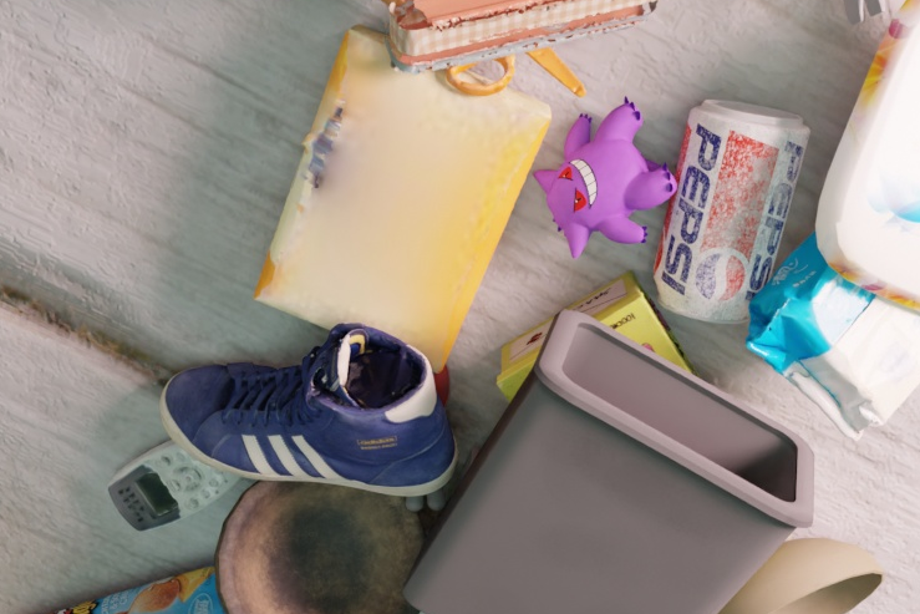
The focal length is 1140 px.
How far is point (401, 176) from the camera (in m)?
0.74
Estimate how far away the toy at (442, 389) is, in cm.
86.2
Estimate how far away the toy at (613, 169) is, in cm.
77.9
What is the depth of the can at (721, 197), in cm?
76.9
